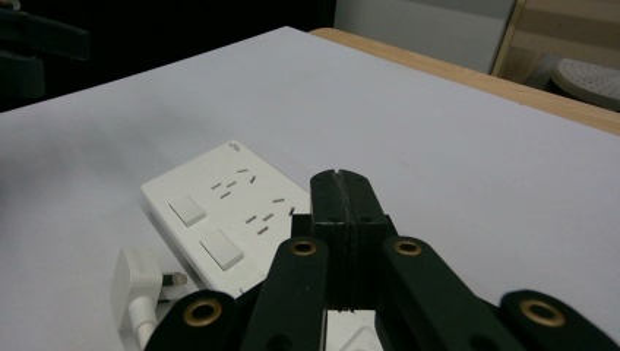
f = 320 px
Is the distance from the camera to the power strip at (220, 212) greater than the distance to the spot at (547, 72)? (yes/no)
No.
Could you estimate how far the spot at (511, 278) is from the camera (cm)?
About 19.3 cm.
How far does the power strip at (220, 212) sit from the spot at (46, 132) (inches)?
About 10.4 in.
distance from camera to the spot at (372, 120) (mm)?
About 330 mm.
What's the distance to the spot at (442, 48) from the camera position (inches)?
About 53.1 in.
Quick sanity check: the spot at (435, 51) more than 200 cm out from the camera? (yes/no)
No.
